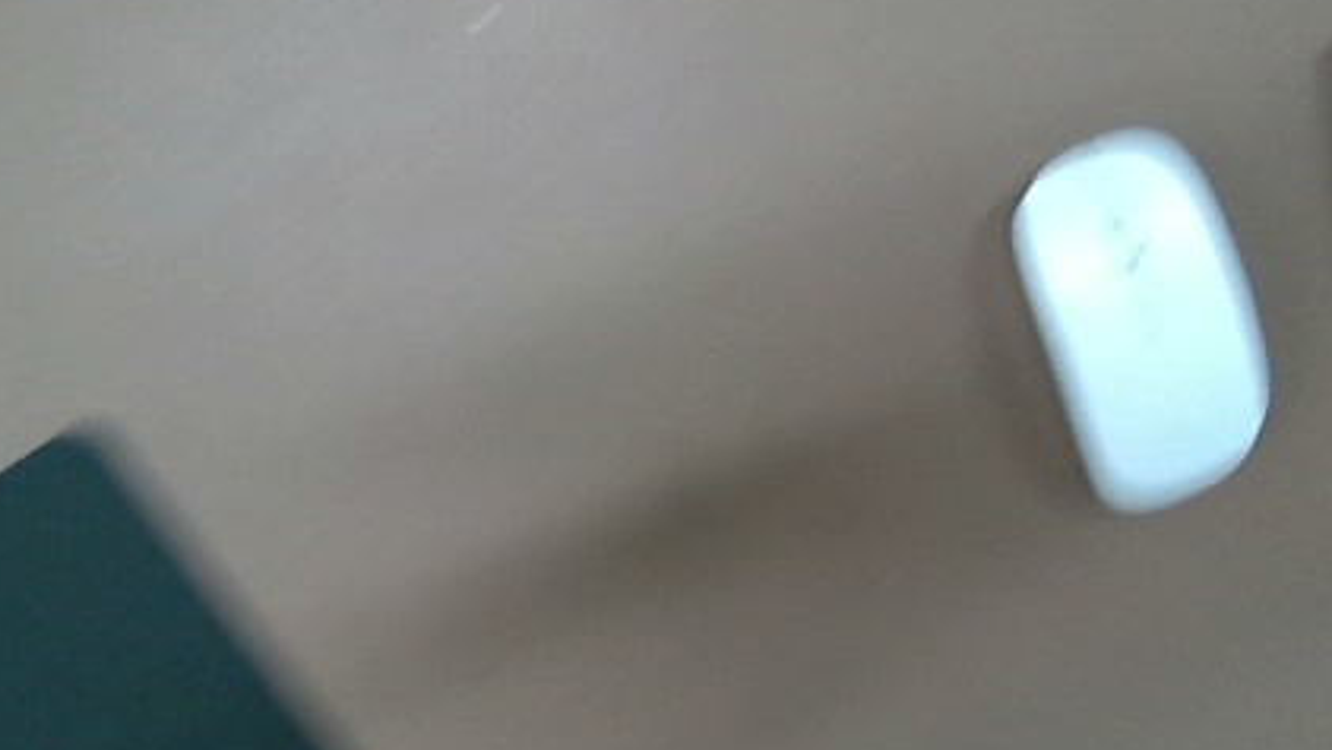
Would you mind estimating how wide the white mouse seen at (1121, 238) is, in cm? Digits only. 6.2
